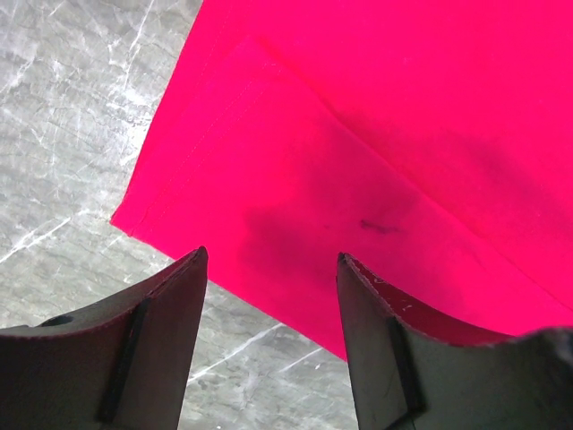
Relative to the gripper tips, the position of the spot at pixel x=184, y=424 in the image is lower.
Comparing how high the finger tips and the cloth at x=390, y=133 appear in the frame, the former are lower.
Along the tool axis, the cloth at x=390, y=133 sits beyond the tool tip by 2.6 in.
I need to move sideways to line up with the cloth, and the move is 2.3 in right.
